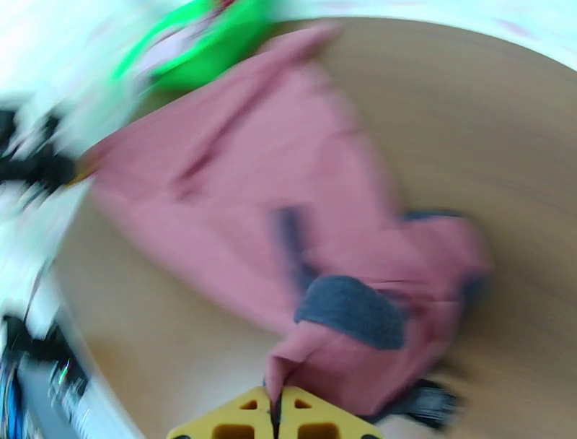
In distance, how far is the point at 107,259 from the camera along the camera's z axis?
16.71 inches

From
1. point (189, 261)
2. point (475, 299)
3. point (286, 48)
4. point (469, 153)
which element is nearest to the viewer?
point (475, 299)

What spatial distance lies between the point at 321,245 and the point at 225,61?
36.0 cm

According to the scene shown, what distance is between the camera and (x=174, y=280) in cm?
34.0

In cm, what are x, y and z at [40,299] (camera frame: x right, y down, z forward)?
(-56.4, 13.8, 52.7)

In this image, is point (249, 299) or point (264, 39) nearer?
point (249, 299)

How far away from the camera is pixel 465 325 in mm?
197

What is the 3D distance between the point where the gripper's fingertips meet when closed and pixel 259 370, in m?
0.182

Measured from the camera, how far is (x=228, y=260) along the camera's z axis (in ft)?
1.032

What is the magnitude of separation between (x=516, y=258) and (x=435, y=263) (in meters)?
0.079

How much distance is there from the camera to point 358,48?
35.4cm

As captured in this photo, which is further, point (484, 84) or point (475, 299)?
point (484, 84)

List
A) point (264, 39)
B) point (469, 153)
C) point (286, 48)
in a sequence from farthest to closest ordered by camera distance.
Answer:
point (264, 39)
point (286, 48)
point (469, 153)

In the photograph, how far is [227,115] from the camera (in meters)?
0.391

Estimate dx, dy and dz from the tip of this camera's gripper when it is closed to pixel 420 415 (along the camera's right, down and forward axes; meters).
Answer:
(0.107, 0.086, 0.095)

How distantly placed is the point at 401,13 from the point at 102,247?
0.646 meters

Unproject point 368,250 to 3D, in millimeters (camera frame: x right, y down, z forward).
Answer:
(76, 9, 251)

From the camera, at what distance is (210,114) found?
0.406 meters

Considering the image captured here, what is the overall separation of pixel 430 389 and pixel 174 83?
589mm

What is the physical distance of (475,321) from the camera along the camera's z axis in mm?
193

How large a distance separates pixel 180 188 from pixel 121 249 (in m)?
0.137

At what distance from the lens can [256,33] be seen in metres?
0.446

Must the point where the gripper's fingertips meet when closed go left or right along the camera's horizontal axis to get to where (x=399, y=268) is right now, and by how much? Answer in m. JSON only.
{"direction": "right", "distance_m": 0.094}

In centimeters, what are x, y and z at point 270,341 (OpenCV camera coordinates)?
(-0.8, 9.1, 26.3)

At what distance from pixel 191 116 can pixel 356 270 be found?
13.42 inches

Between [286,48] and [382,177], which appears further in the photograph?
[286,48]

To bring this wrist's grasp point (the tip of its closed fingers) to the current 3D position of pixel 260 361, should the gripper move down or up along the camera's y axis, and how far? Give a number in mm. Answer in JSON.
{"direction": "down", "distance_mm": 60}
